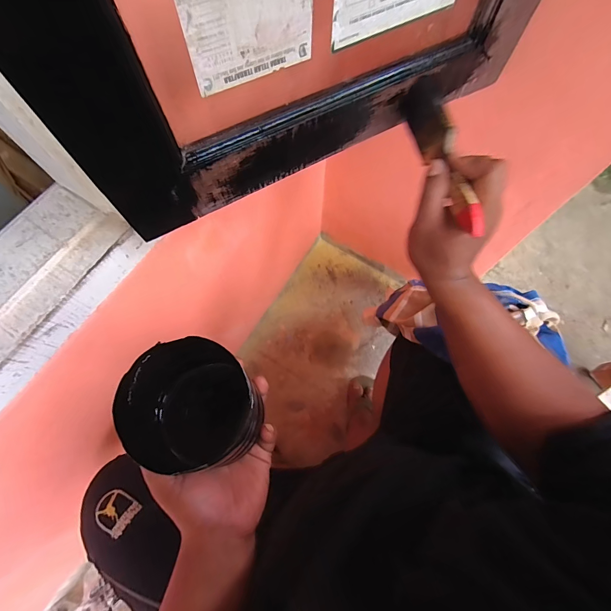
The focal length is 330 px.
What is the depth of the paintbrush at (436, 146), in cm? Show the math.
Edges: (414, 81), (474, 236)
Actual size parallel to the image plane ≈ 15.7 cm
Size in pixels = sqrt((474 - 414)^2 + (236 - 81)^2) = 166 px
Distance from the camera = focal length * actual size / size in pixels = 330 * 15.7 / 166 = 31.2 cm
